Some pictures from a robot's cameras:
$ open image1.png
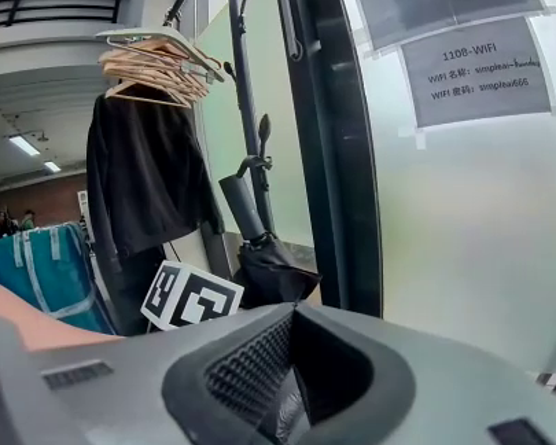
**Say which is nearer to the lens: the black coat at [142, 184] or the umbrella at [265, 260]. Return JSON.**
{"answer": "umbrella"}

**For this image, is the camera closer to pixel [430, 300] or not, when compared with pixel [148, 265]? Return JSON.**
{"answer": true}

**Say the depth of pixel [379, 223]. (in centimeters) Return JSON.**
{"answer_cm": 50.7}

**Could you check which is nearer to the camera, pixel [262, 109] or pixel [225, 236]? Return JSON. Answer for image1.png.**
{"answer": "pixel [262, 109]"}

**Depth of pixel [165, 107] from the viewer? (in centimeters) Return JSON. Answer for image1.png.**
{"answer_cm": 78.5}

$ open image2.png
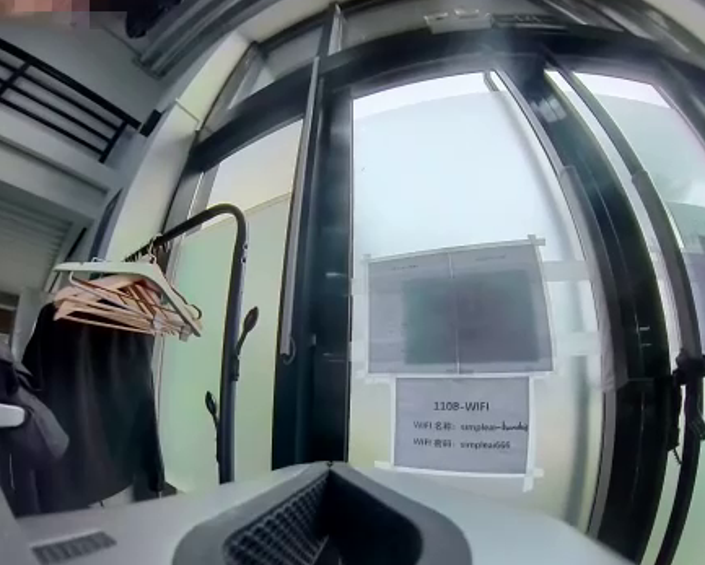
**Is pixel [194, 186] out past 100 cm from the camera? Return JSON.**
{"answer": true}

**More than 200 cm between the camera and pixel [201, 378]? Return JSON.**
{"answer": false}

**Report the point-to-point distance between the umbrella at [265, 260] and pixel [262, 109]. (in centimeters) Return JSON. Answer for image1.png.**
{"answer_cm": 67.2}

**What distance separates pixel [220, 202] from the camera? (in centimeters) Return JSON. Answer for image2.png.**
{"answer_cm": 118.1}

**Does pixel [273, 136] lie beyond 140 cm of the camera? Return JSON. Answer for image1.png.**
{"answer": false}

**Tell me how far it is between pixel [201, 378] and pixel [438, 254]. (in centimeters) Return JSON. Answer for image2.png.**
{"answer_cm": 91.0}

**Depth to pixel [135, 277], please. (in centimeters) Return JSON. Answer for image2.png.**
{"answer_cm": 48.3}

